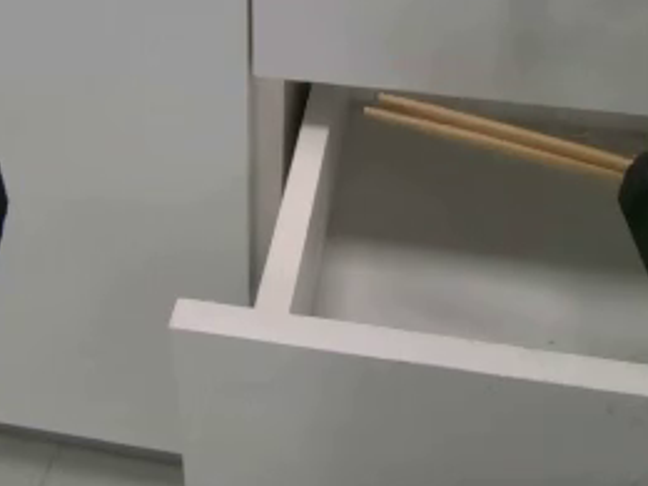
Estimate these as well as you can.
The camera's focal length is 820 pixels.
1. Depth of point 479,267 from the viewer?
I'd say 616 mm.
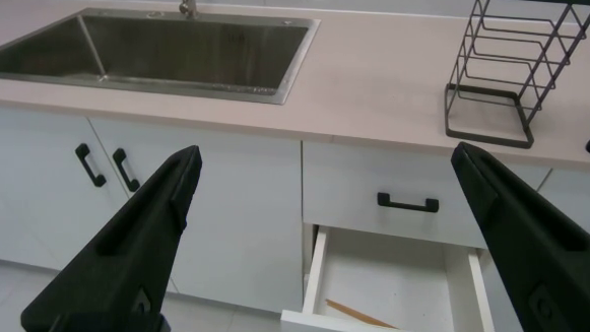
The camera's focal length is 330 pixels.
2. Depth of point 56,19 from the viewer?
I'd say 920 mm.
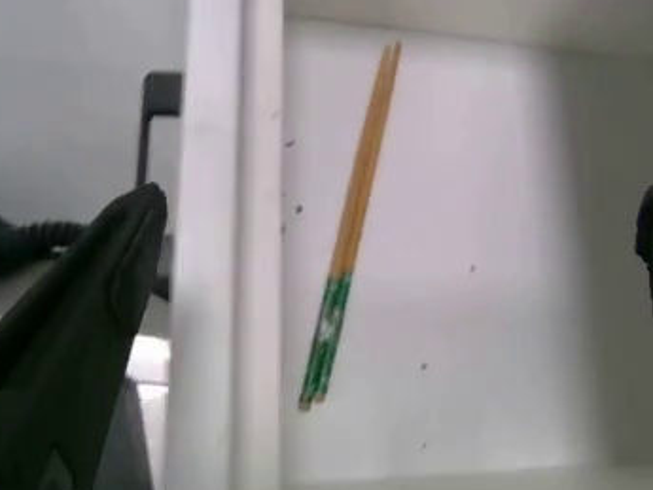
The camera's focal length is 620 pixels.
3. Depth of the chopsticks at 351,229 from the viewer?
I'd say 363 mm.
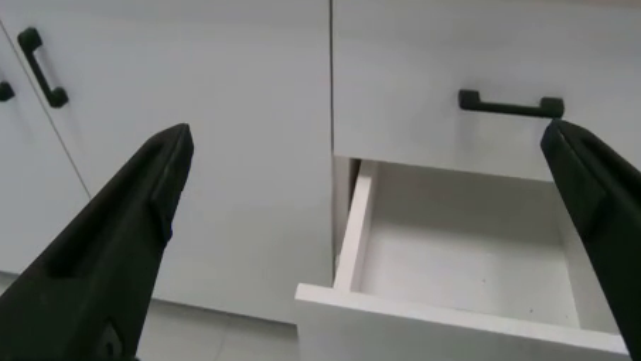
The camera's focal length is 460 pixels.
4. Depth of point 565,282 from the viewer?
I'd say 614 mm.
